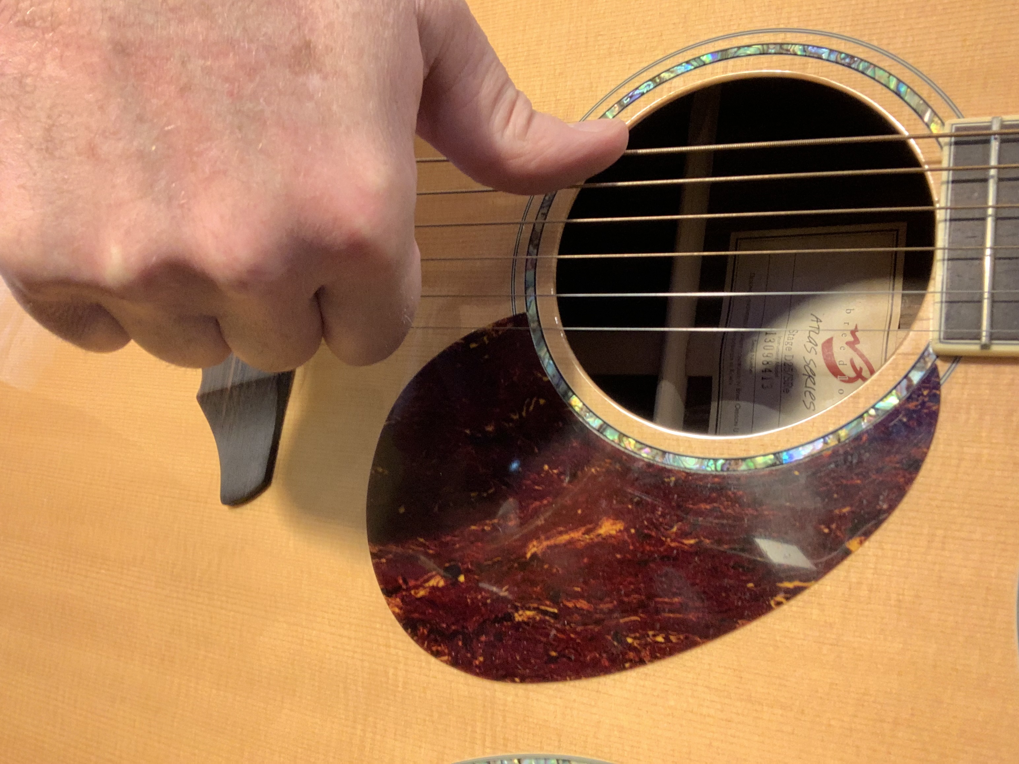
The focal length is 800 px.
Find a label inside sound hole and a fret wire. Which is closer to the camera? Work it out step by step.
Label inside sound hole: at (799, 326), depth ≈ 27.5 cm
Fret wire: at (991, 235), depth ≈ 19.4 cm
Depths: 19.4 < 27.5
Closer: fret wire
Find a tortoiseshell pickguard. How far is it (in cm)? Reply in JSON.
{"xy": [596, 524], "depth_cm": 21.5}
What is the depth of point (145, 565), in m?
0.262
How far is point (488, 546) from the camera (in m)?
0.223
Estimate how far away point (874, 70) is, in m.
0.212
